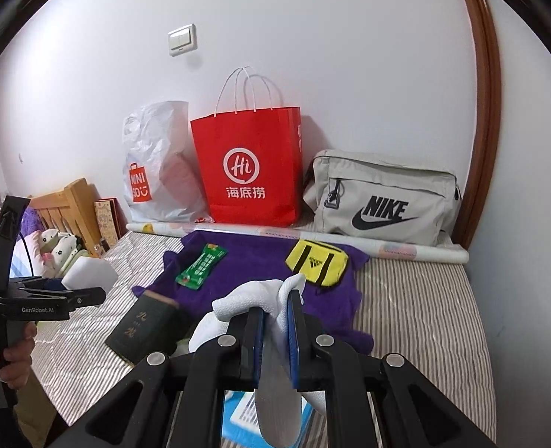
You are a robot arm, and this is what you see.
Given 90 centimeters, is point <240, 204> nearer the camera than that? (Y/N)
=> Y.
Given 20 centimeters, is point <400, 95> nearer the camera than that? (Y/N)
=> N.
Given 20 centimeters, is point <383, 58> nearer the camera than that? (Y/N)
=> N.
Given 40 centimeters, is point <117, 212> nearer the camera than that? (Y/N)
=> N.
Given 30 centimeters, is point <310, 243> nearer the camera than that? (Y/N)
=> N.
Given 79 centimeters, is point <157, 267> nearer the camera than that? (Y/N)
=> Y.
